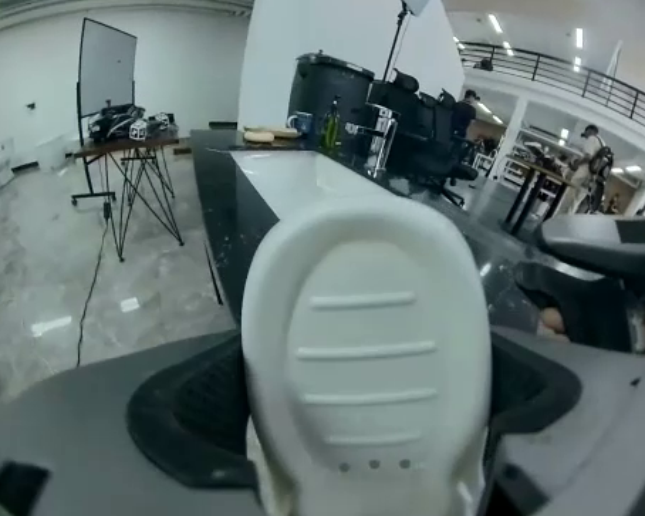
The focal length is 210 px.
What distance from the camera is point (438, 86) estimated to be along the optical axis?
2.45 meters

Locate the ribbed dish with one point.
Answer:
[368, 384]

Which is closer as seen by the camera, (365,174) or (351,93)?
(365,174)

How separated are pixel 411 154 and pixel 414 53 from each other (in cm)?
189.5

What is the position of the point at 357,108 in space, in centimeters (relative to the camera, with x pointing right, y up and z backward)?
(23.0, 113.7, -138.5)

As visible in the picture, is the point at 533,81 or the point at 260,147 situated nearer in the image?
the point at 260,147

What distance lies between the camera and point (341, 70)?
1142 millimetres

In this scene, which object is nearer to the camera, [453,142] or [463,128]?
[453,142]

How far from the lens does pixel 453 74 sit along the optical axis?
2.53 metres

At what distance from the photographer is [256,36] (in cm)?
81.4

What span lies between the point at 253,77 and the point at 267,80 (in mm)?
86

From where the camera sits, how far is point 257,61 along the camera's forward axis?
0.92 meters

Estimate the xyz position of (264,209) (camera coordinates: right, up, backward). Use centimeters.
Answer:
(-8.2, 6.6, -29.9)

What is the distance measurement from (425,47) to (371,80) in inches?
75.16

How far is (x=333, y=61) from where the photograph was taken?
108.6 cm

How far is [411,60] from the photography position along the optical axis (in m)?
1.90

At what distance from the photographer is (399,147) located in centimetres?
151.6

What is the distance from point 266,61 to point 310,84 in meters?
0.39
